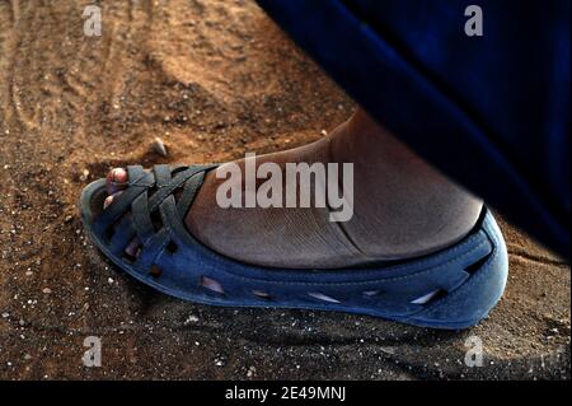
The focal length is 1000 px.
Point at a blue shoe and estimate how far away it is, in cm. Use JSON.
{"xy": [244, 284], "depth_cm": 59.2}
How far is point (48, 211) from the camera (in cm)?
65.9
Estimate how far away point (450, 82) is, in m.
0.40
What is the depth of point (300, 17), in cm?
42.6
